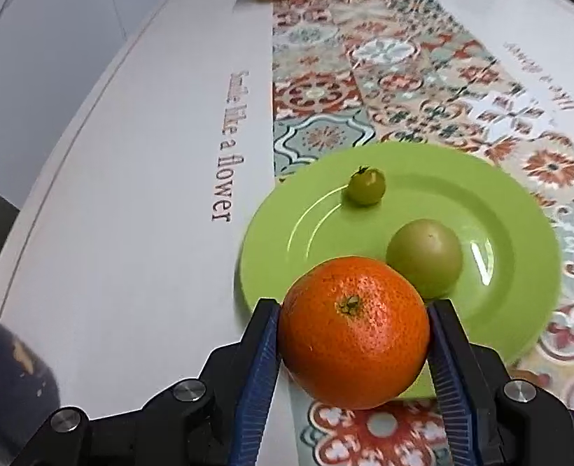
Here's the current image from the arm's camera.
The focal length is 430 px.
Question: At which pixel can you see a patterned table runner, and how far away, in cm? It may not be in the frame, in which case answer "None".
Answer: (360,61), 51 cm

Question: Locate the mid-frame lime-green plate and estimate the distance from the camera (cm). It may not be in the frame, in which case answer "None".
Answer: (526,285), 24 cm

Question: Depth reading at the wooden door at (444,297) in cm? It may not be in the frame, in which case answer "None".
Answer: None

